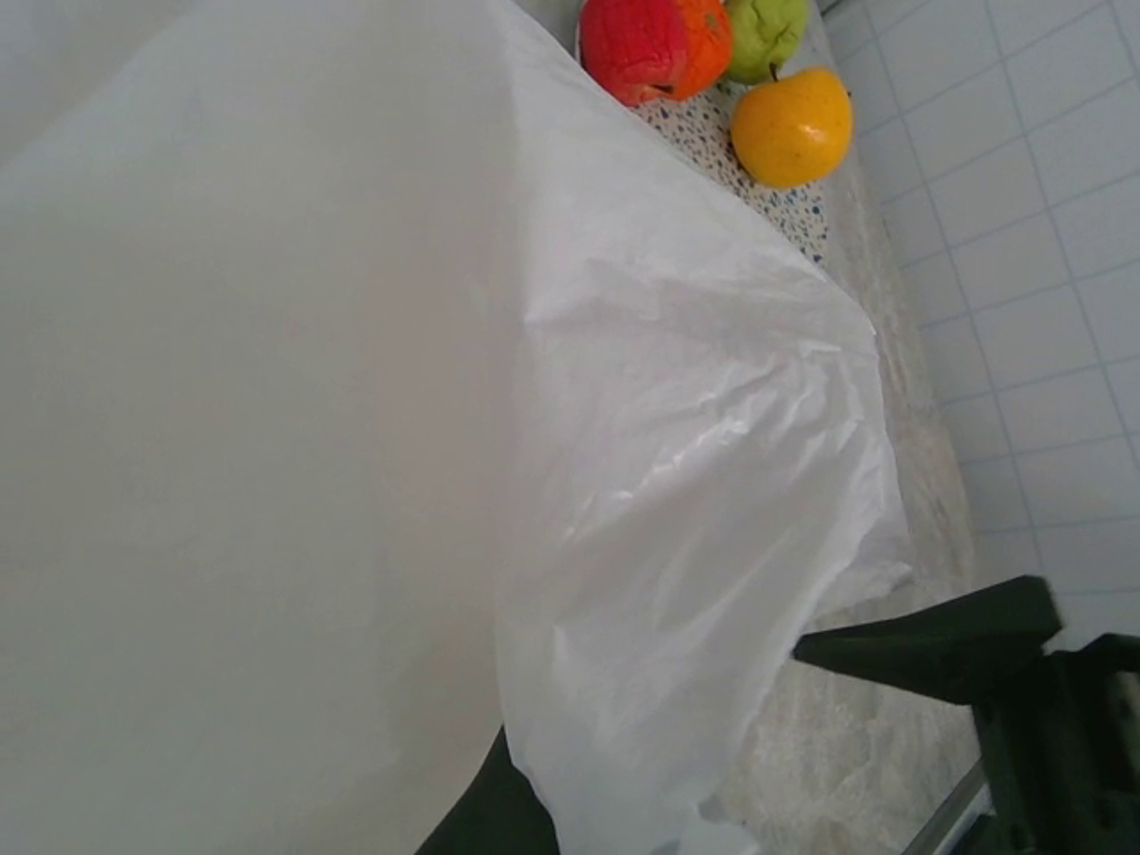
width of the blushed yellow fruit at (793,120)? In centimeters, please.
7.8 cm
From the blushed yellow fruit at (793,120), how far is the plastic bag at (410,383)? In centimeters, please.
31.6 cm
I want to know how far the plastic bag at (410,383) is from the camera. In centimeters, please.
28.9 cm
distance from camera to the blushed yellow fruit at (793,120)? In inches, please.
17.5 in
